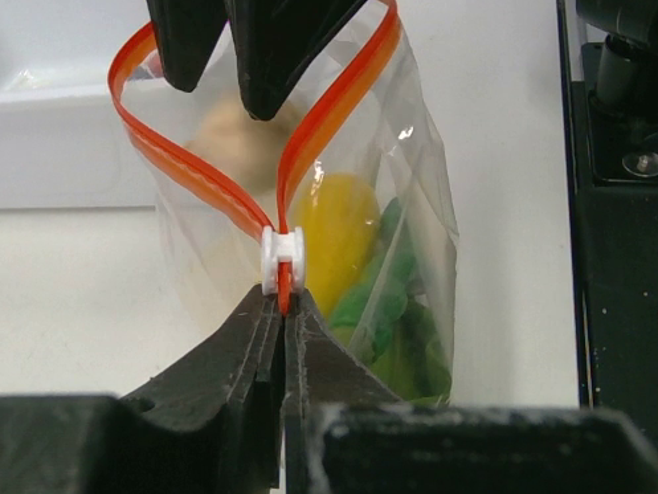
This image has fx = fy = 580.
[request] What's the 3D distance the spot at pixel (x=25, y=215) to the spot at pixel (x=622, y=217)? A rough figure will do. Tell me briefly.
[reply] About 52 centimeters.
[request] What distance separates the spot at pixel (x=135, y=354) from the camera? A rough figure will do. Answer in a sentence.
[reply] The camera is 41 centimeters from the spot at pixel (x=135, y=354).
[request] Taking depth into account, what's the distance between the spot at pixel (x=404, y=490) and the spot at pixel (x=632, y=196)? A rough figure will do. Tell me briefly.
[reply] Estimated: 47 centimeters.
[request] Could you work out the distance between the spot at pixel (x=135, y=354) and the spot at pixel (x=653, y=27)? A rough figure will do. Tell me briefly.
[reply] ~43 centimeters
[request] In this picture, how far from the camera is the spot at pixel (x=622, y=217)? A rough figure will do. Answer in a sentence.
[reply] Its depth is about 43 centimeters.
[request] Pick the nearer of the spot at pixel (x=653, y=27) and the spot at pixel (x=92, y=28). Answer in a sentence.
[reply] The spot at pixel (x=653, y=27) is closer to the camera.
